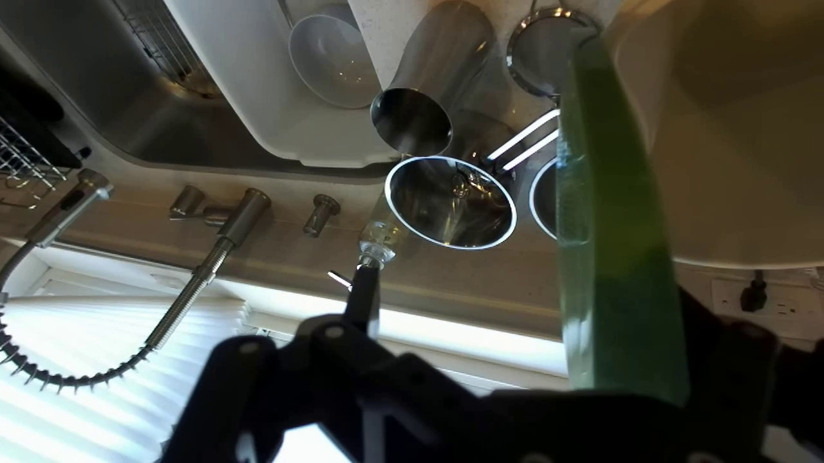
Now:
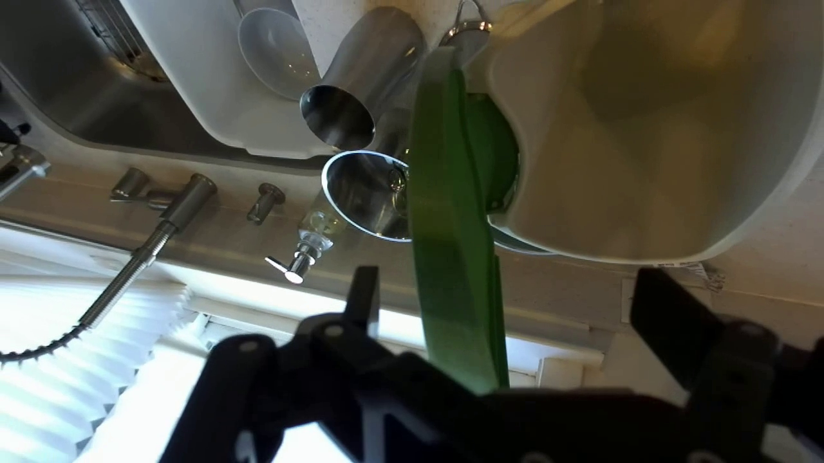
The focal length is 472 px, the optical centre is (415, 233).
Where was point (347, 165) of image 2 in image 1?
[410, 172]
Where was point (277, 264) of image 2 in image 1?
[340, 278]
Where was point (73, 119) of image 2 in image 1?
[129, 140]
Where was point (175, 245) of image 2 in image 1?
[232, 261]
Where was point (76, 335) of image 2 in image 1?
[143, 357]
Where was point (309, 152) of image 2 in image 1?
[364, 160]
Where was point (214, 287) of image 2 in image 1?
[273, 303]
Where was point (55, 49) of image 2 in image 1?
[111, 72]
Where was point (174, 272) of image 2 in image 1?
[233, 289]
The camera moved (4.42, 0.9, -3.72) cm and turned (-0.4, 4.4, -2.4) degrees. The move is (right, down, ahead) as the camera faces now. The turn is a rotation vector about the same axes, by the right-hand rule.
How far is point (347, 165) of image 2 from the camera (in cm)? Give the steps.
Same point in image 1: (410, 172)
Lens distortion: small
With the camera's turn undone = (410, 172) rotated by (0.4, -4.4, 2.4) degrees = (376, 168)
Disparity in x = 376 − 347 = 29 px
Pixels from centre = 376 − 415 = -39 px
Depth = (focal length × move right − pixels from centre × move ahead) / disparity = (472 × 4.42 − (-39) × (-3.72)) / 29 = (2086.24 − 145.08) / 29 = 1941.16 / 29 = 66.9 cm
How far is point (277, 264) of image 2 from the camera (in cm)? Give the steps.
Same point in image 1: (340, 278)
Lens distortion: small
With the camera's turn undone = (340, 278) rotated by (0.4, -4.4, 2.4) degrees = (301, 271)
Disparity in x = 301 − 277 = 24 px
Pixels from centre = 301 − 415 = -114 px
Depth = (focal length × move right − pixels from centre × move ahead) / disparity = (472 × 4.42 − (-114) × (-3.72)) / 24 = (2086.24 − 424.08) / 24 = 1662.16 / 24 = 69.3 cm
